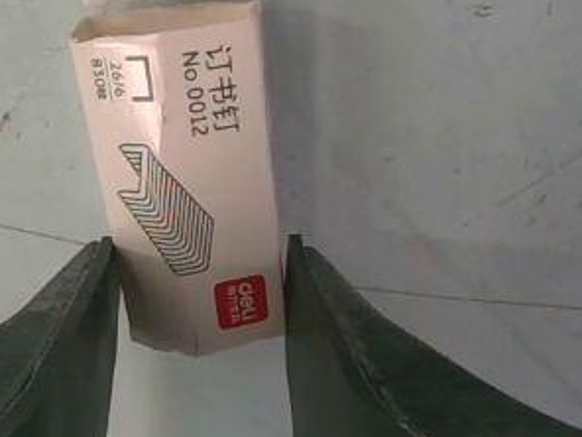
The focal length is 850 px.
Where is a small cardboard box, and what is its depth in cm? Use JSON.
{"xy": [168, 63], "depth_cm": 12.4}
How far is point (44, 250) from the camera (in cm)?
15.9
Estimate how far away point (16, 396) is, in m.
0.081
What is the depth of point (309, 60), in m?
0.147
